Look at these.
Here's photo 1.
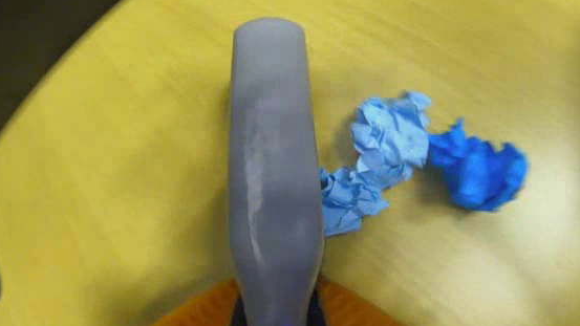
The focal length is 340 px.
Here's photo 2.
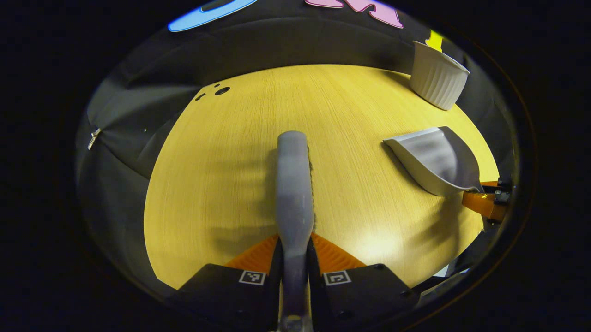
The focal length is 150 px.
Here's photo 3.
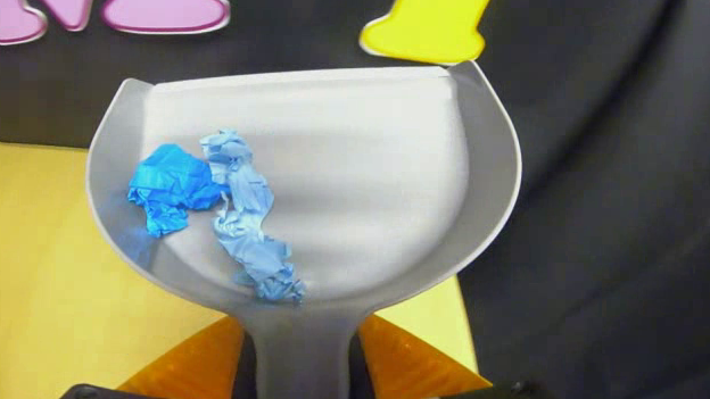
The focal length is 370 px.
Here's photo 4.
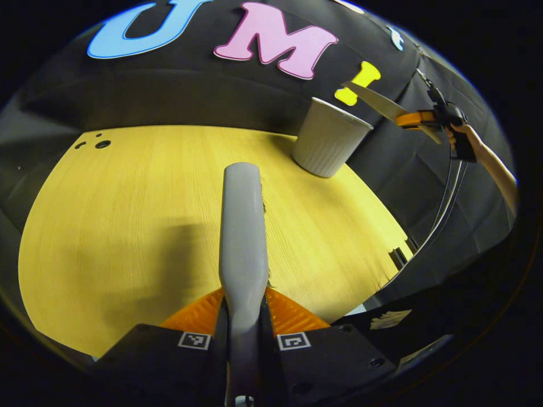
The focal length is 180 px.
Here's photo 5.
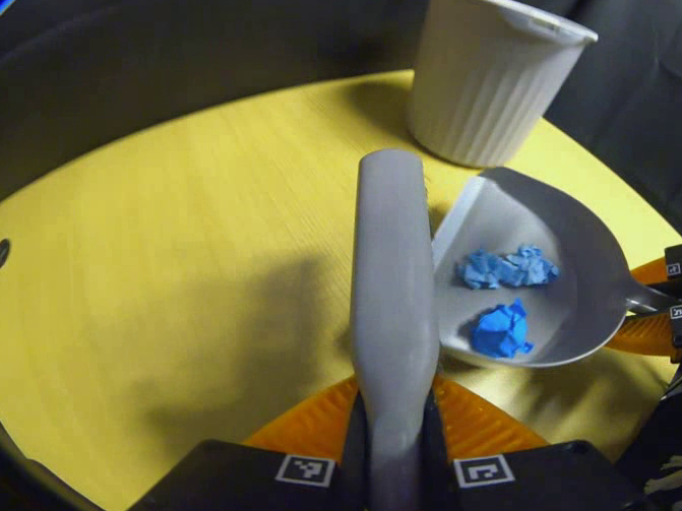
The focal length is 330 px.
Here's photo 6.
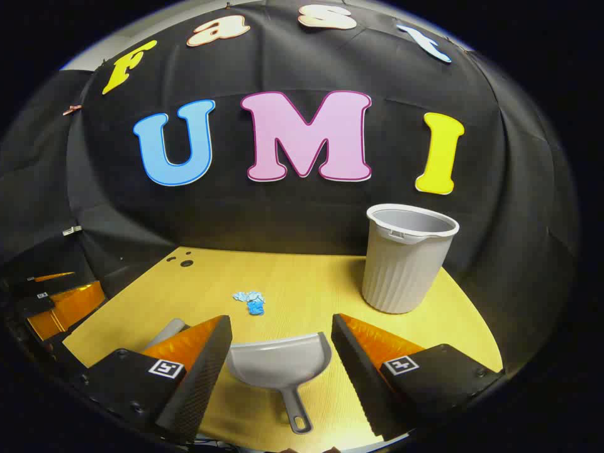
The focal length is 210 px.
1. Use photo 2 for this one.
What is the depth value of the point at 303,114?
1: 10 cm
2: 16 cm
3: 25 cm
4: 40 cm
3: 25 cm
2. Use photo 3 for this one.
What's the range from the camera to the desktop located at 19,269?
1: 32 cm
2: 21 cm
1: 32 cm
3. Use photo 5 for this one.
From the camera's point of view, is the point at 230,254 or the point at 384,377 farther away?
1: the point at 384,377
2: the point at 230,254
2: the point at 230,254
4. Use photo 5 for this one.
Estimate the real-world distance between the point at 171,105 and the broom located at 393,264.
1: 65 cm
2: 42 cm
2: 42 cm
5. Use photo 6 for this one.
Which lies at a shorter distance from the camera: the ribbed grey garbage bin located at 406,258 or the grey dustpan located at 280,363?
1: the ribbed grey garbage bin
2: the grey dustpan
2: the grey dustpan
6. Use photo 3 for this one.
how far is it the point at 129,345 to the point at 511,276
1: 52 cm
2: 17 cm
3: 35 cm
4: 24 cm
1: 52 cm
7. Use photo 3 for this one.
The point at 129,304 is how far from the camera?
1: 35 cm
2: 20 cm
1: 35 cm
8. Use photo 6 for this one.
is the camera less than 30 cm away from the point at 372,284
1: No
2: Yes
1: No
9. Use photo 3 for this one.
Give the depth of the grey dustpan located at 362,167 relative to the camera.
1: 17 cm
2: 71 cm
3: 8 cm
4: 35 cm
1: 17 cm
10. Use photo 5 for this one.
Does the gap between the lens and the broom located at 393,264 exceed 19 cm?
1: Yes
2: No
2: No
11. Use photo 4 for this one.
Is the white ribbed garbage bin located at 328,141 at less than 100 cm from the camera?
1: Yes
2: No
1: Yes
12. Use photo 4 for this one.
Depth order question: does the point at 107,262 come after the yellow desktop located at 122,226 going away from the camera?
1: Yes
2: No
2: No
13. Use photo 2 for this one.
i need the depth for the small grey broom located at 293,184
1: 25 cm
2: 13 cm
2: 13 cm
